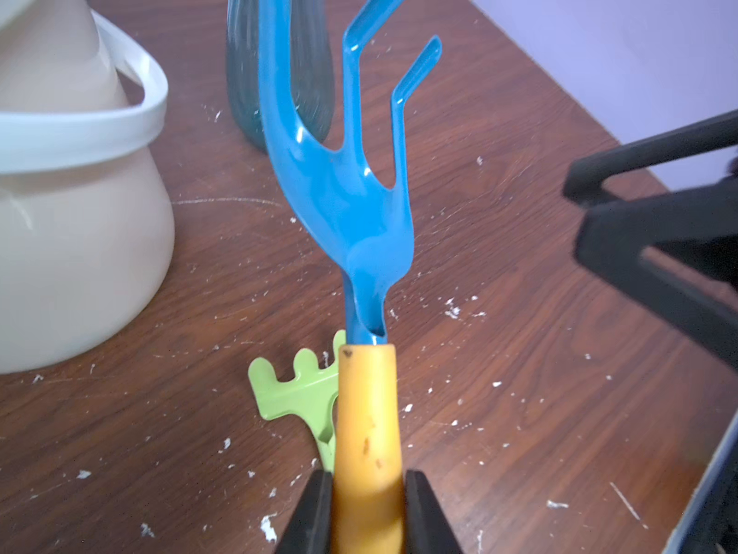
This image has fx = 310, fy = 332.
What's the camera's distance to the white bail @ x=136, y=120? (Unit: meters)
0.133
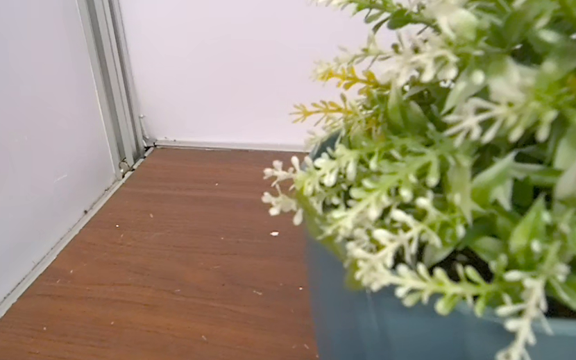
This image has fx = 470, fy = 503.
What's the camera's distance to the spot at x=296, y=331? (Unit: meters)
0.283
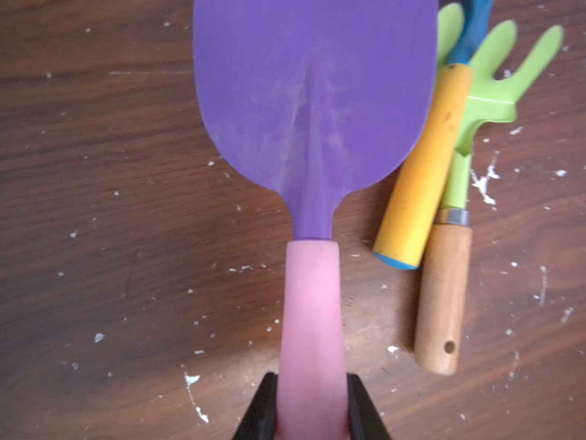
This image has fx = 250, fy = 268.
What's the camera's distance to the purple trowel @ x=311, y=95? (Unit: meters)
0.094
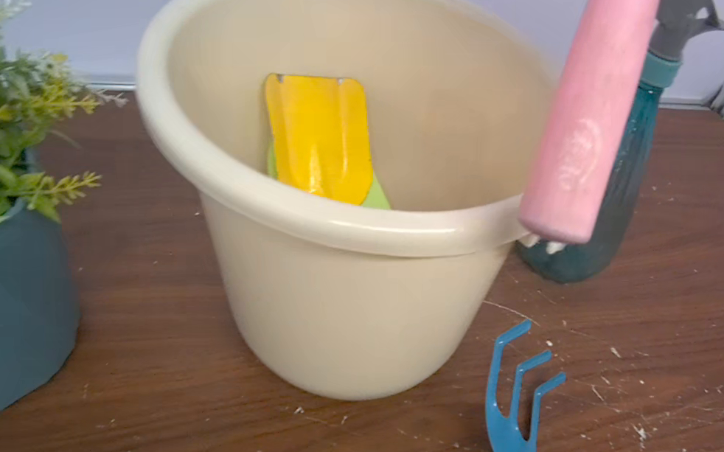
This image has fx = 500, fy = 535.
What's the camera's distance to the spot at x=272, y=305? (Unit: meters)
0.257
